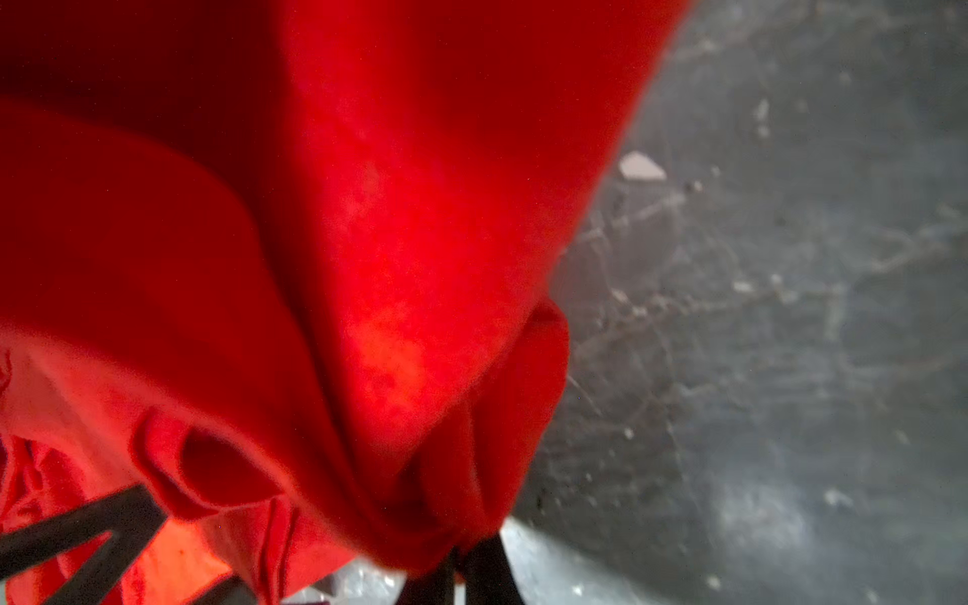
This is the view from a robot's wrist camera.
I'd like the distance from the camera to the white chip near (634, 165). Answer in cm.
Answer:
About 7.6 centimetres
